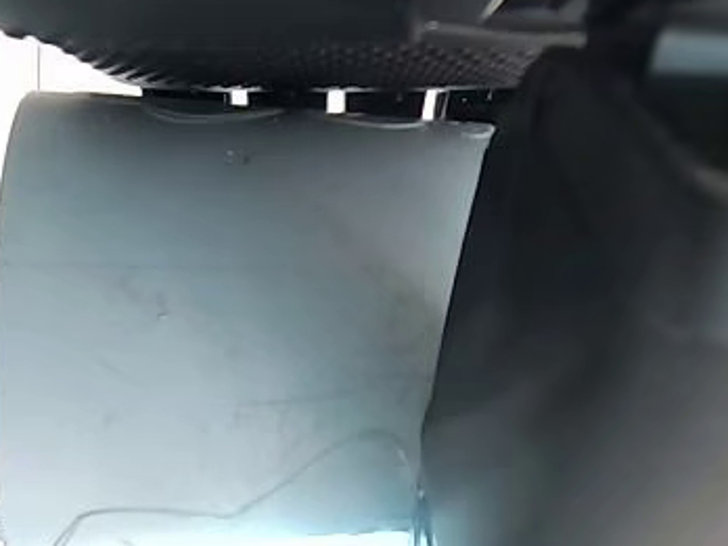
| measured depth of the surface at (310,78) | 7.6 centimeters. |
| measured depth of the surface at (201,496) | 7.8 centimeters. |
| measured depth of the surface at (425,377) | 7.9 centimeters. |
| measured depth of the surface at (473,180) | 8.3 centimeters. |
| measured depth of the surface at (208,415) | 7.6 centimeters. |
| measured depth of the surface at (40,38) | 6.3 centimeters. |
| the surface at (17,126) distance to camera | 7.7 centimeters. |
